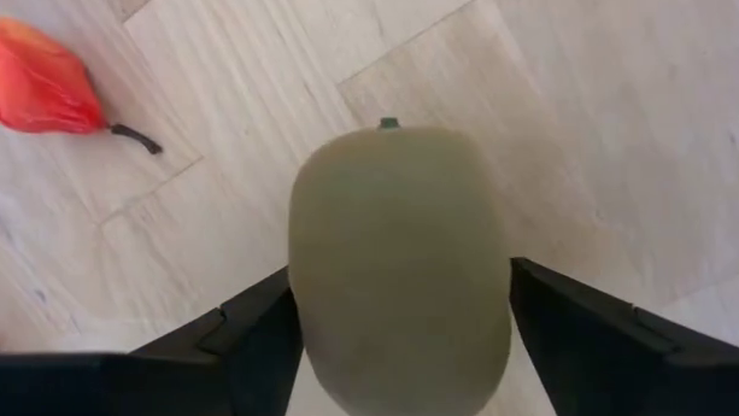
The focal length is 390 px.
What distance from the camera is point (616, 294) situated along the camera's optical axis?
112mm

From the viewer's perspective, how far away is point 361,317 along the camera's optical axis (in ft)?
0.261

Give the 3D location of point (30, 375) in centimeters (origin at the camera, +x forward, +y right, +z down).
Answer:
(3.5, -3.1, 1.5)

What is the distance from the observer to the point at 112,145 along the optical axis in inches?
4.99

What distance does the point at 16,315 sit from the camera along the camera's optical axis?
14.4cm

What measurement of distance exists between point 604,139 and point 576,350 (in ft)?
0.198

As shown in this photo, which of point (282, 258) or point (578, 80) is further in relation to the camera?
point (282, 258)

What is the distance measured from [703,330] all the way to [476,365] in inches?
3.06

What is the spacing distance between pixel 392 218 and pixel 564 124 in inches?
2.46

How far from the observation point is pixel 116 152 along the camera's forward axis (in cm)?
12.7

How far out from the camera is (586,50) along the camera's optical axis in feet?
0.336

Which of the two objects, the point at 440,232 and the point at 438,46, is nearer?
the point at 440,232

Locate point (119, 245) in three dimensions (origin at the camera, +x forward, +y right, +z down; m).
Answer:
(0.133, -0.086, 0.013)

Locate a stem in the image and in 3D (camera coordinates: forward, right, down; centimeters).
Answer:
(135, 136), at (12.4, -7.5, -2.3)

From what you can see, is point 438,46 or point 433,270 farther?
point 438,46

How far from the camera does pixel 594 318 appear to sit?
2.75 inches

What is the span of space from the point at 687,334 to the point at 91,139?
0.164 metres

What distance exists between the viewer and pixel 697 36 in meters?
0.098

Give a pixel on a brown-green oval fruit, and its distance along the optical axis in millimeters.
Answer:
[398,265], 78 millimeters
